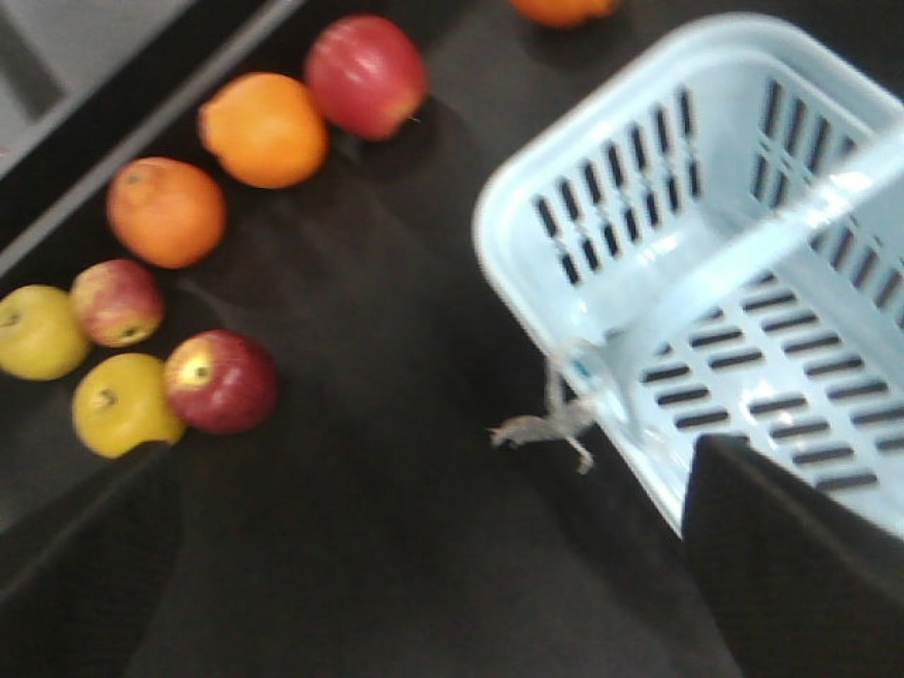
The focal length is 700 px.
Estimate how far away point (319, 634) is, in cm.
46.3
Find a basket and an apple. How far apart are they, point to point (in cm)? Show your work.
Basket: pixel (692, 243), depth: about 46.1 cm
Apple: pixel (365, 71), depth: about 52.8 cm
Difference in the image plane: about 26.1 cm
Depth difference = 52.8 - 46.1 = 6.7 cm
Distance = sqrt(difference in the image plane^2 + depth difference^2) = sqrt(26.1^2 + 6.7^2) = 26.9 cm
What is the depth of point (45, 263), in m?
0.62
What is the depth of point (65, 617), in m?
0.08
